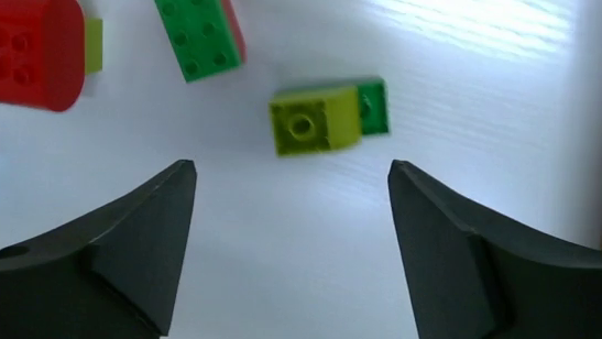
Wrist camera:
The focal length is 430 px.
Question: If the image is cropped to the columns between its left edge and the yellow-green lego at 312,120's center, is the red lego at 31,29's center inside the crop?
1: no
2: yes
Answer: 2

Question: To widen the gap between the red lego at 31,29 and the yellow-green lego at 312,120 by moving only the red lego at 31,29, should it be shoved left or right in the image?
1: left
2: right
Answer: 1

